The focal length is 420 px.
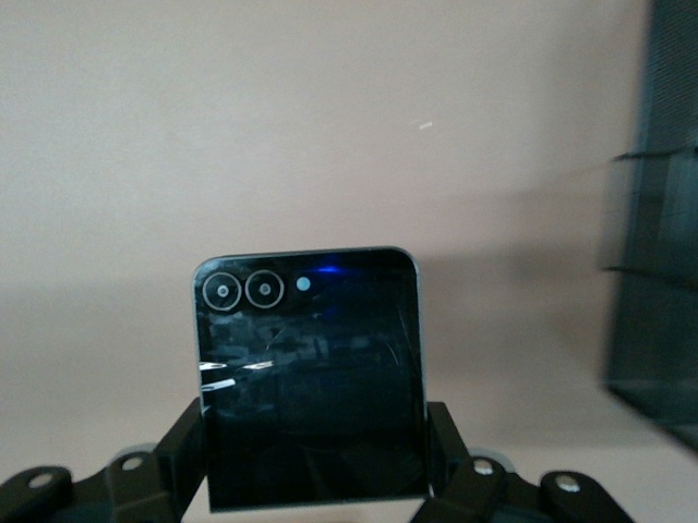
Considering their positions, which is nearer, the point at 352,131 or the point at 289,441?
the point at 289,441

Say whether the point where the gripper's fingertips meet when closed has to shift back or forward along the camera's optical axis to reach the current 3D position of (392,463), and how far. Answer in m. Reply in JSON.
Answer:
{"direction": "back", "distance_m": 0.022}

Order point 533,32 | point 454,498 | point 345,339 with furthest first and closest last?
point 533,32 > point 345,339 > point 454,498

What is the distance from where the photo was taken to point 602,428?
36.0cm

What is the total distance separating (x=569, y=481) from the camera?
0.330 ft

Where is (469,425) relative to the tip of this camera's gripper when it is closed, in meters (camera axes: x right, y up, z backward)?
(0.110, -0.077, -0.190)

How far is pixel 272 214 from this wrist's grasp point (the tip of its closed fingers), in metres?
0.190

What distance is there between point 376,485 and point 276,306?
2.71 inches

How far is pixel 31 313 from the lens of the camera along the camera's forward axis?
1.054 feet

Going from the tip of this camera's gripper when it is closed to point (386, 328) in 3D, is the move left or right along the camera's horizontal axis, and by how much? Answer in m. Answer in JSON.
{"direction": "right", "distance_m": 0.022}

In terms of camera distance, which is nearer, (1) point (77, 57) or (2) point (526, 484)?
(2) point (526, 484)

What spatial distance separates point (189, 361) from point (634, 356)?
1.134ft

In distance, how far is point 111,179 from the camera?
310 millimetres

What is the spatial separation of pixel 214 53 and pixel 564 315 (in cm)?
33.6

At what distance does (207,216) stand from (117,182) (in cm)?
7.0

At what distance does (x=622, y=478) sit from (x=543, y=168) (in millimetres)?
283

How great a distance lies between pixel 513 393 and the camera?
1.153 ft

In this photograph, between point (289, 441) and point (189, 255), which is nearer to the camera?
point (289, 441)

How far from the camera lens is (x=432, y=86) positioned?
31.2 cm

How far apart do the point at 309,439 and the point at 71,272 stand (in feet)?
0.890

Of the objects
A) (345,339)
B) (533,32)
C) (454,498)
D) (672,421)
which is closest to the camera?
(454,498)

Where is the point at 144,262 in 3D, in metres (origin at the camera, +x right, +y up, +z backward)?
(-0.158, 0.001, -0.320)

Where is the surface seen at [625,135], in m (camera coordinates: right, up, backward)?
(0.211, 0.099, -0.323)

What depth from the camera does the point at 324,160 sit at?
316mm

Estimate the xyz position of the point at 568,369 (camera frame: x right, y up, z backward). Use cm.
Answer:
(18.1, -8.9, -35.0)

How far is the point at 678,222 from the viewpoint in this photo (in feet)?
0.901

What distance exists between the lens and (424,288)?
1.097 ft
